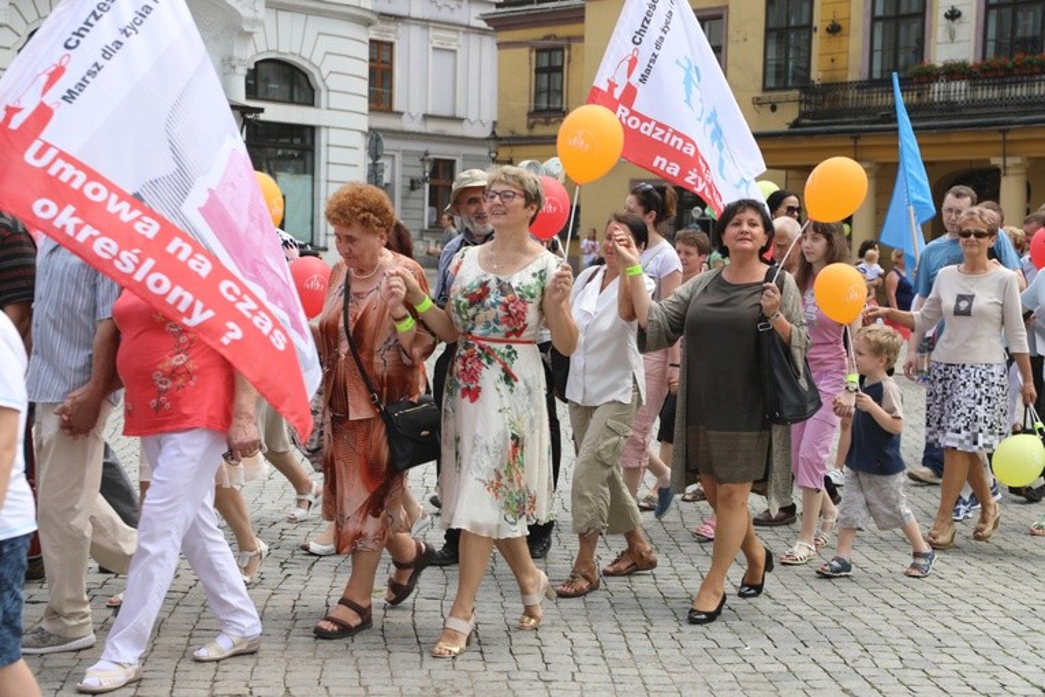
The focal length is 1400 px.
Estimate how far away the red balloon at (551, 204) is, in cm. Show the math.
Endpoints: (553, 177), (543, 241)
Real span ≈ 34.8 cm
Span in the image = √((553 − 543)² + (241 − 177)²) = 65 px
Distance = focal length × real span / span in the image = 1400 × 34.8 / 65 = 749.5 cm
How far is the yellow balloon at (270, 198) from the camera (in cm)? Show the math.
Endpoints: (258, 170), (280, 227)
Real span ≈ 31.8 cm
Span in the image = √((280 − 258)² + (227 − 170)²) = 61 px
Distance = focal length × real span / span in the image = 1400 × 31.8 / 61 = 729.8 cm
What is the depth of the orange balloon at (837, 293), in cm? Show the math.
Endpoints: (842, 262), (842, 324)
Real span ≈ 30.5 cm
Span in the image = 324 − 262 = 62 px
Distance = focal length × real span / span in the image = 1400 × 30.5 / 62 = 688.7 cm
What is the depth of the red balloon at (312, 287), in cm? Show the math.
Endpoints: (299, 256), (318, 314)
Real span ≈ 30.9 cm
Span in the image = √((318 − 299)² + (314 − 256)²) = 61 px
Distance = focal length × real span / span in the image = 1400 × 30.9 / 61 = 709.2 cm
